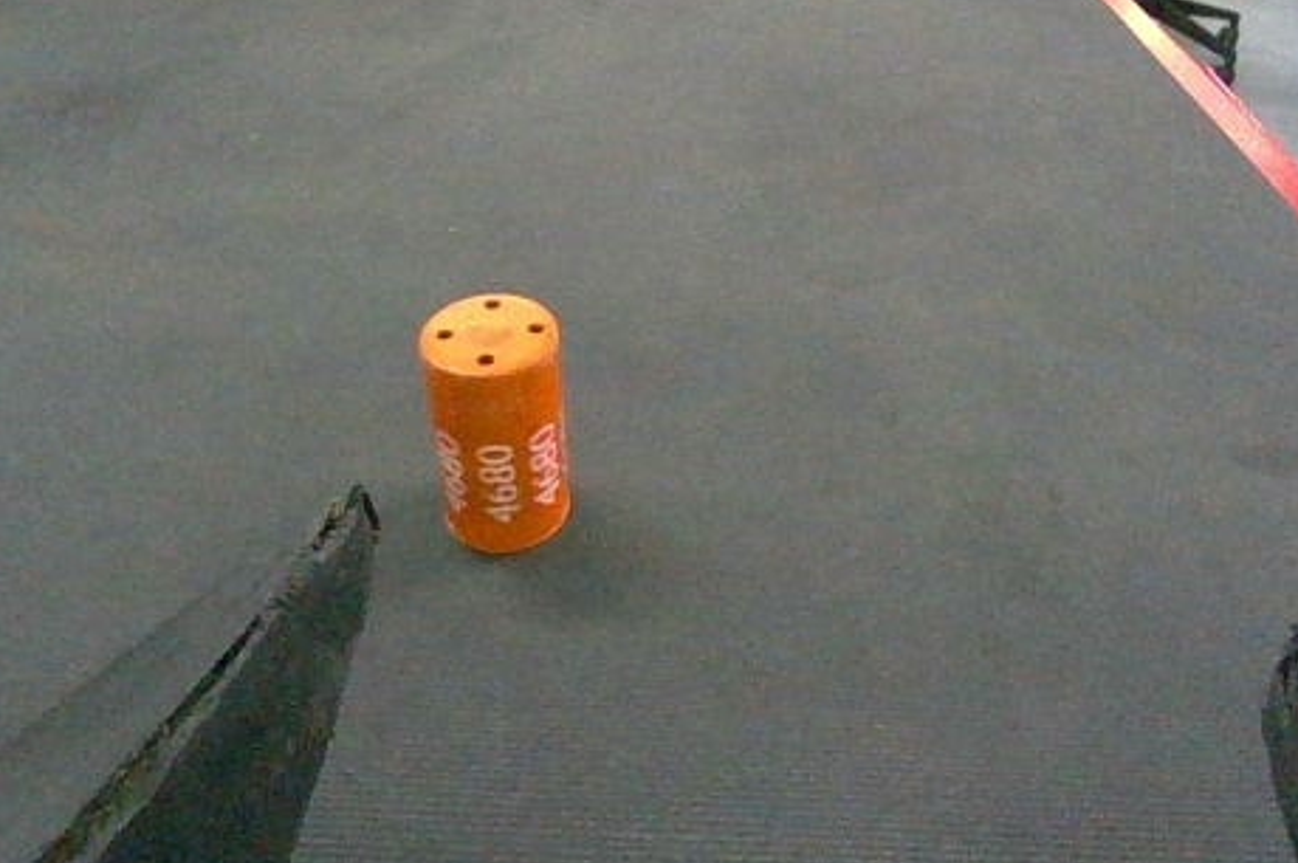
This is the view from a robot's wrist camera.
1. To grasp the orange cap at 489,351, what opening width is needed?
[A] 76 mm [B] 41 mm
[B]
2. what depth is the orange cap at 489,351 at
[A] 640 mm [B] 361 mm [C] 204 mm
[B]
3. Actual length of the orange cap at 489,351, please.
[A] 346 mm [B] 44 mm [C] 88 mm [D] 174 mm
[C]
